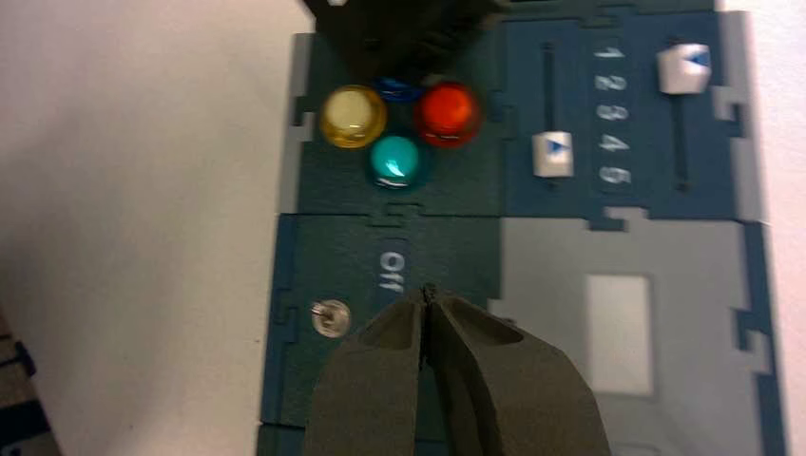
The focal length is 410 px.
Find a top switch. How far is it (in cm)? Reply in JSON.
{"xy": [683, 61], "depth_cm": 16.8}
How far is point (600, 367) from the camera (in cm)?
16.7
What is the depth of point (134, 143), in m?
0.316
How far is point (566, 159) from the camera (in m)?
0.168
